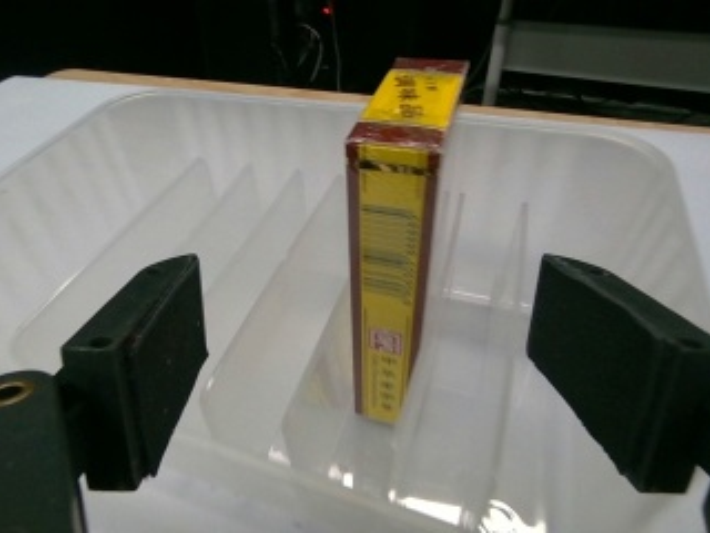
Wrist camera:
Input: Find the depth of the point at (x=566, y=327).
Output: 3.6 inches
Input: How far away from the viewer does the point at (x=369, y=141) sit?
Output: 4.7 inches
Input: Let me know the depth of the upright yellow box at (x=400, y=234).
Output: 5.3 inches
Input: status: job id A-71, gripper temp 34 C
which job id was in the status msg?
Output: The job id is A-71.
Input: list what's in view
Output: yellow and dark red box, clear divided bin, black gripper fingers, white table
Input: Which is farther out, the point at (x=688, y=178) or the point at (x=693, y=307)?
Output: the point at (x=688, y=178)
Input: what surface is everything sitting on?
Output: It's on a white tabletop with a dark area behind it.
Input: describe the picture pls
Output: A narrow yellow and dark red box stands upright in a clear plastic bin with dividers, with black gripper fingers on either side.
